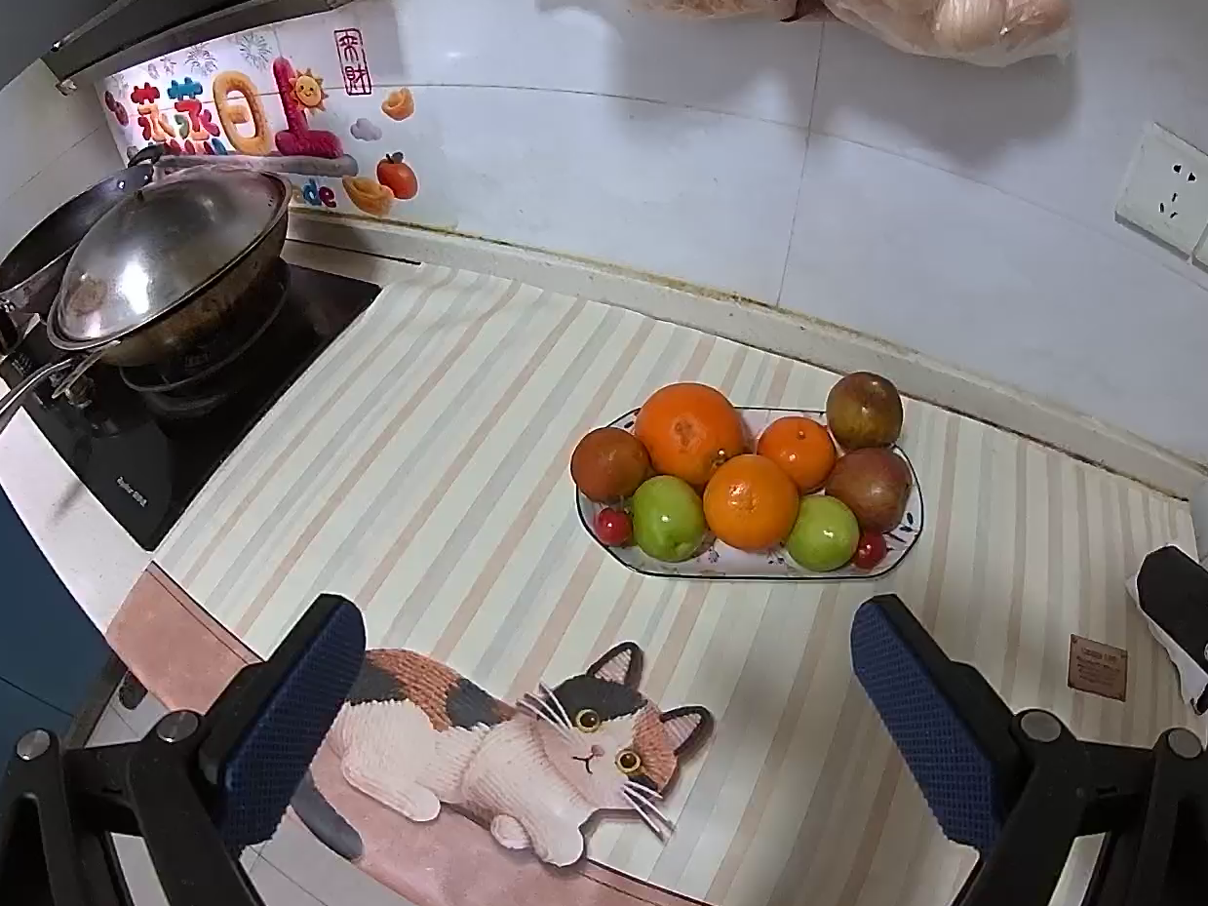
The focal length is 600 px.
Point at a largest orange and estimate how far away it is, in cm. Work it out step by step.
Location: (689, 428)
Edges: (652, 463), (725, 398)
Size in the image = √((725 − 652)² + (463 − 398)²) = 98 px
Physical size ≈ 7.2 cm
Depth = focal length × physical size / size in the image = 600 × 7.2 / 98 = 44.1 cm
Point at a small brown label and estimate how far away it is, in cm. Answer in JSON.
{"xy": [1090, 675], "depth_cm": 33.6}
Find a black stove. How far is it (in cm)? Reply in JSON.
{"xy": [148, 433], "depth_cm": 52.8}
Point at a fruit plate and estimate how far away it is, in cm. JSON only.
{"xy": [717, 561], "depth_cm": 42.4}
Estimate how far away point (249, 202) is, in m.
0.516
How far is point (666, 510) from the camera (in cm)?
40.0
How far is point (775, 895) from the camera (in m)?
0.274
